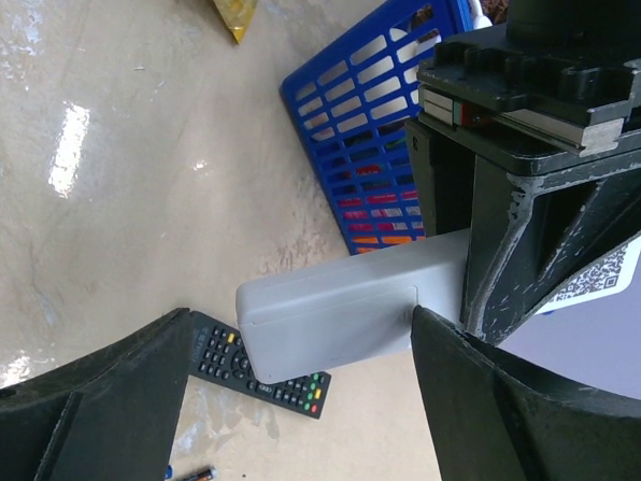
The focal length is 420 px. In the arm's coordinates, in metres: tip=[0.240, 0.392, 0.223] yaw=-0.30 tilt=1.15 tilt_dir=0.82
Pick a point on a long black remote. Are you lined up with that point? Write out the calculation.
Long black remote: at (218, 355)
Where the gripper would land if it went straight down: (301, 315)
Gap right in the picture ~ 0.086 m, ignoring height (the point only appears left of the landing spot because of the viewpoint)
Gap up in the picture ~ -0.037 m
Picture right, in the arm's axes = (cos(yaw), sin(yaw)) = (cos(-0.30), sin(-0.30)) = (0.955, -0.296)
Picture up, in the arm's axes = (-sin(yaw), cos(yaw)) = (0.296, 0.955)
Move = gap right * picture right + gap up * picture up = 0.086 * (0.955, -0.296) + (-0.037) * (0.296, 0.955) = (0.071, -0.061) m
Target = tip + move = (0.240, 0.392) + (0.071, -0.061) = (0.311, 0.331) m
Distance to move = sqrt(0.071**2 + (-0.061)**2) = 0.094 m
Lined up (within 0.02 m)? 0.094 >= 0.02, so no
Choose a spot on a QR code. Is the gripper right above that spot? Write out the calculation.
QR code: at (601, 277)
Where the gripper would land if it went straight down: (301, 315)
Gap right in the picture ~ 0.085 m
Gap up in the picture ~ 0.014 m
Picture right, in the arm's axes = (cos(yaw), sin(yaw)) = (cos(-0.30), sin(-0.30)) = (0.955, -0.296)
Picture up, in the arm's axes = (-sin(yaw), cos(yaw)) = (0.296, 0.955)
Move = gap right * picture right + gap up * picture up = 0.085 * (0.955, -0.296) + 0.014 * (0.296, 0.955) = (0.085, -0.012) m
Target = tip + move = (0.240, 0.392) + (0.085, -0.012) = (0.325, 0.380) m
Distance to move = sqrt(0.085**2 + (-0.012)**2) = 0.086 m
Lined up (within 0.02 m)? 0.086 >= 0.02, so no
